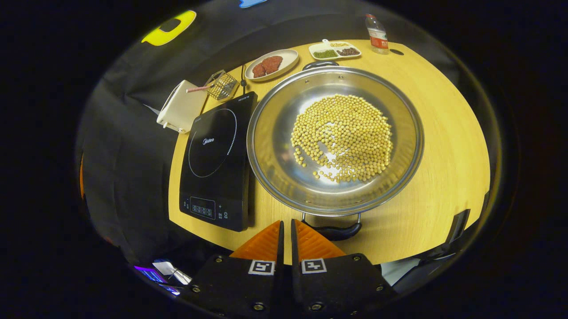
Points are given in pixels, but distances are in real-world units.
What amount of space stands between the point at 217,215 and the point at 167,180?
0.84 meters

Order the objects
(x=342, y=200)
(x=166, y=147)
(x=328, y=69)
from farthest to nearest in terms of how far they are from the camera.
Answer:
1. (x=166, y=147)
2. (x=328, y=69)
3. (x=342, y=200)

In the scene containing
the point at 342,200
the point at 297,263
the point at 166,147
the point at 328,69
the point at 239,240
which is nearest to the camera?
the point at 297,263

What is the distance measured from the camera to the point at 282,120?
0.27 metres

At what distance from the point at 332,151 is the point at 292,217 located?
0.15 m

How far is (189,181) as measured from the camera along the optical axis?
0.32m

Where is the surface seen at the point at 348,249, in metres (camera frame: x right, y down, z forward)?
(0.106, 0.164, 0.178)

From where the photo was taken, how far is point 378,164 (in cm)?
18.4

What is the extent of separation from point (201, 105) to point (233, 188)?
0.46 m

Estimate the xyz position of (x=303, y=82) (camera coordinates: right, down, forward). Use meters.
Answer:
(0.039, -0.188, 0.247)

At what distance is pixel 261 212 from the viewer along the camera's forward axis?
0.26 meters

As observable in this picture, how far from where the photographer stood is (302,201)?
0.633 feet

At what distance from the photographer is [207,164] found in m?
0.30

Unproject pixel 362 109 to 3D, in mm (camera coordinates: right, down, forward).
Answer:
(143, -112, 216)

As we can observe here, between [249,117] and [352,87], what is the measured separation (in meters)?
0.22

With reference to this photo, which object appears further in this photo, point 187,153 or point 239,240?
point 187,153

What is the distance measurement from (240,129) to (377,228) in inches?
13.15

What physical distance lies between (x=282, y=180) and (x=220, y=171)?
0.14 metres

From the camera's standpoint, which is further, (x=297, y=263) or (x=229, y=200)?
(x=229, y=200)

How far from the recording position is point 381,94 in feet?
0.58

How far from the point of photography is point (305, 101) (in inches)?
10.62

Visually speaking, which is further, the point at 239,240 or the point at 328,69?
the point at 239,240

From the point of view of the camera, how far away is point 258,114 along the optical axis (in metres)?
0.26
